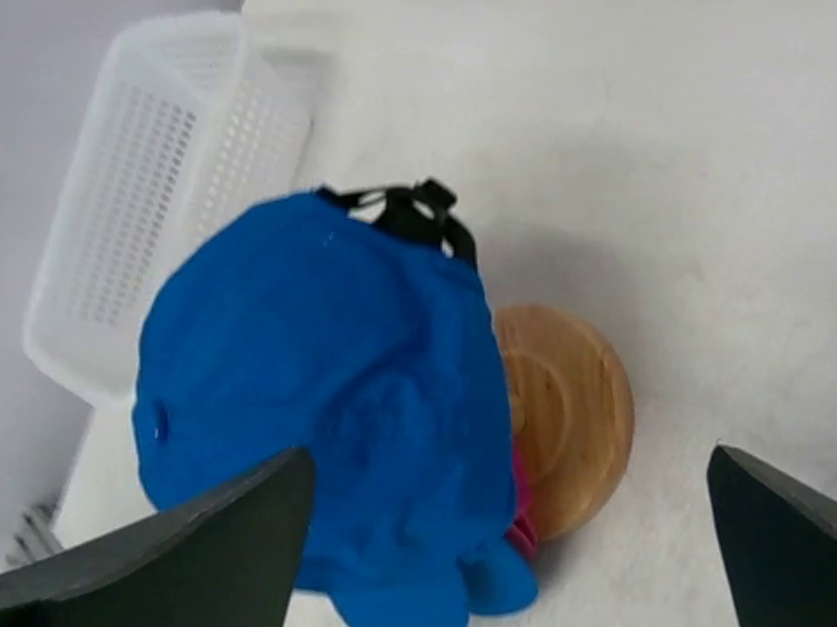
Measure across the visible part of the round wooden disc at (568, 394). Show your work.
Actual span ≈ 13.1 cm
Endpoints: (554, 308), (590, 517)
Span in the image = √((590 - 554)² + (517 - 308)²) = 212 px
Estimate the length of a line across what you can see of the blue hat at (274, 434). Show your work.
Actual span ≈ 15.3 cm
Endpoints: (138, 455), (506, 399)
Span in the image = √((506 - 138)² + (455 - 399)²) = 372 px
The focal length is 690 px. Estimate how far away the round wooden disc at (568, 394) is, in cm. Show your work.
Depth = focal length × actual span / span in the image = 690 × 13.1 / 212 = 42.6 cm
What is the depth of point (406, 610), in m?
0.380
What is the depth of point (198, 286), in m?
0.269
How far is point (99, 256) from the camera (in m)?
0.719
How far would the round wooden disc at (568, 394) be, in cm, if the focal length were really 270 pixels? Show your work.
Depth = focal length × actual span / span in the image = 270 × 13.1 / 212 = 16.7 cm
